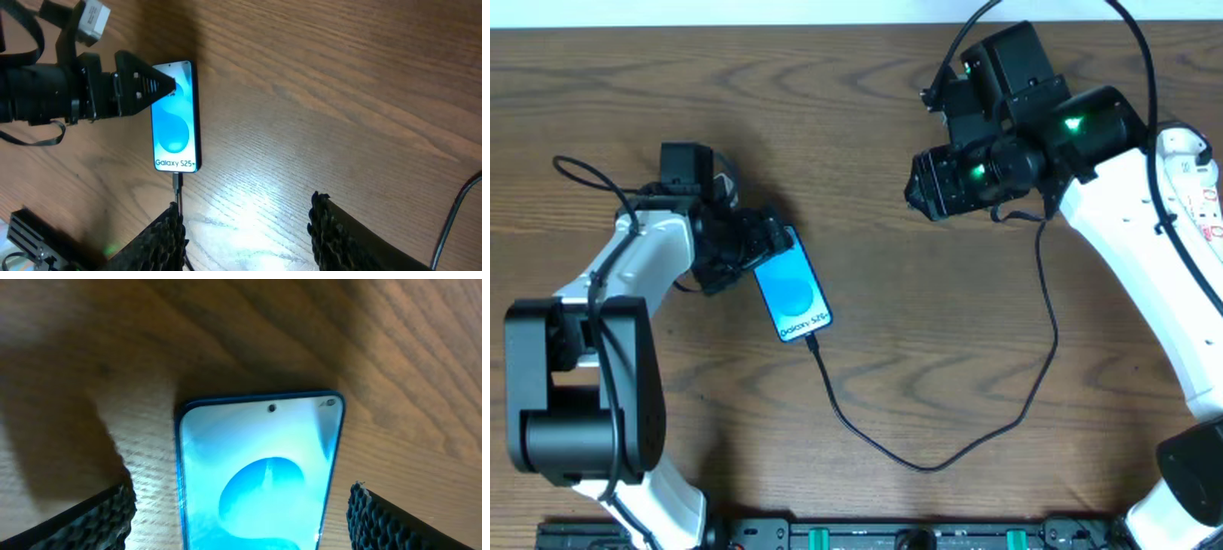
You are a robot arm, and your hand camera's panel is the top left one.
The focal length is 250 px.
**Question:** Is the spot at column 63, row 229 set back farther from the camera than the phone at column 177, row 121? Answer in JSON.
**Answer:** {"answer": true}

**Question:** Next: the spot at column 313, row 171 or the spot at column 38, row 258, which is closer to the camera? Answer in JSON.
**Answer:** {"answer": "spot at column 313, row 171"}

**Question:** Report the depth value at the spot at column 24, row 141. I need it in cm. Round it. Answer in JSON.
**Answer:** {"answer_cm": 48}

**Question:** Estimate depth: the spot at column 226, row 171. I need it in cm. Round it. Answer in JSON.
**Answer:** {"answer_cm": 33}

**Question:** Please report the distance between the lens and the spot at column 341, row 22. I need it in cm. Round it. Answer in JSON.
**Answer:** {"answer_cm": 27}

**Question:** What is the distance between the phone at column 177, row 121 and the spot at column 313, row 171, measured point to point in cm? Round it. Answer in JSON.
**Answer:** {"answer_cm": 19}

**Question:** Length of the straight line joining the spot at column 63, row 229 and the spot at column 175, row 199 in cm? Round it. Answer in JSON.
**Answer:** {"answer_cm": 27}

**Question:** The spot at column 175, row 199 closer than 20 cm to the lens? Answer in JSON.
**Answer:** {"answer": false}

